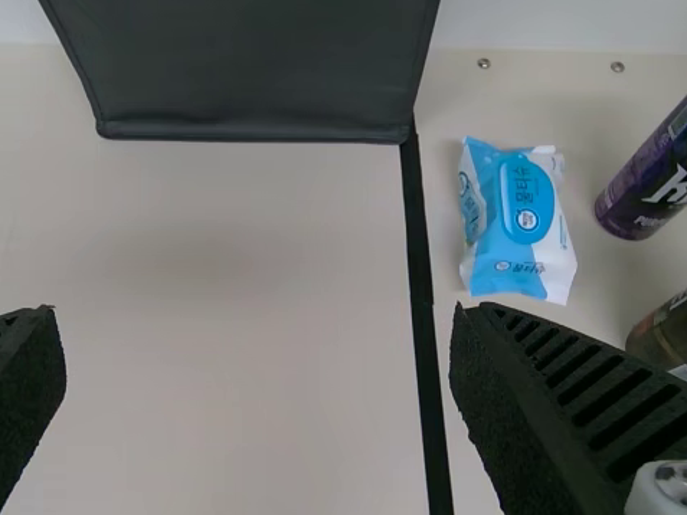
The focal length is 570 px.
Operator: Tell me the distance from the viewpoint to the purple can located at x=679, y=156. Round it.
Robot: 43 centimeters
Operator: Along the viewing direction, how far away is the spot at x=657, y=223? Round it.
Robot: 50 centimeters
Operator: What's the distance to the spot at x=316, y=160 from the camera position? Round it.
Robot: 54 centimeters
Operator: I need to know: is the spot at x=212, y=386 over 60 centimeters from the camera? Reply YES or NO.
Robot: NO
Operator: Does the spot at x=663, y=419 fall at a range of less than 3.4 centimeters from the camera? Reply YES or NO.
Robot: NO
